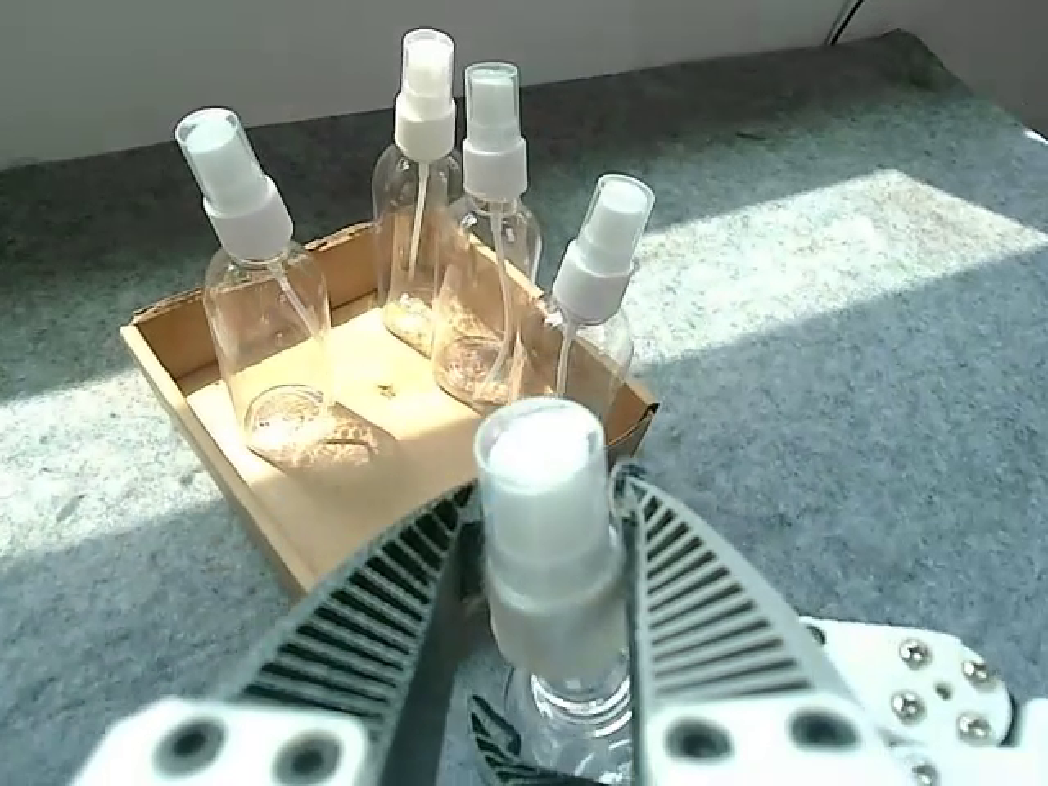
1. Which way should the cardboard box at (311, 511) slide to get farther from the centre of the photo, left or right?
left
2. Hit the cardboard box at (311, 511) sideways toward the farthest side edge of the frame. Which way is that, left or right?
right
